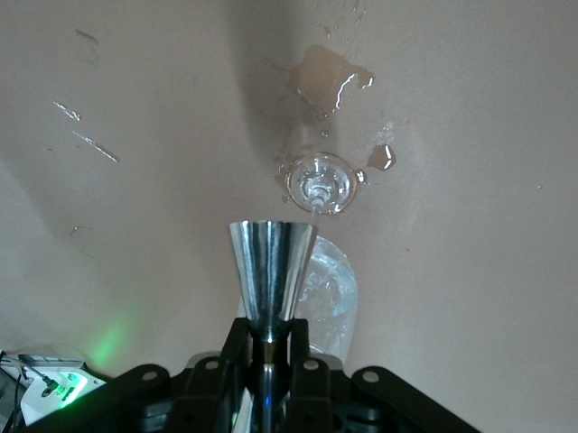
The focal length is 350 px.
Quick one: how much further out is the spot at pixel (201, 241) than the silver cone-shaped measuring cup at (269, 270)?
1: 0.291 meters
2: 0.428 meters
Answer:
1: 0.291 meters
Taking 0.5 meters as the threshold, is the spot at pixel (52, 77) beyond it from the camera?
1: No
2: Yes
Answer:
1: No
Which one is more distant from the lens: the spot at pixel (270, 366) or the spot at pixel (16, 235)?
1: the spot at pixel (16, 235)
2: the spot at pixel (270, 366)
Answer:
1: the spot at pixel (16, 235)
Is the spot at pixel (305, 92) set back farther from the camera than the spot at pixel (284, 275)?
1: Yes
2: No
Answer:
1: Yes
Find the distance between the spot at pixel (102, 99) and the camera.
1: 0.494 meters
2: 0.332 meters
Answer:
2: 0.332 meters
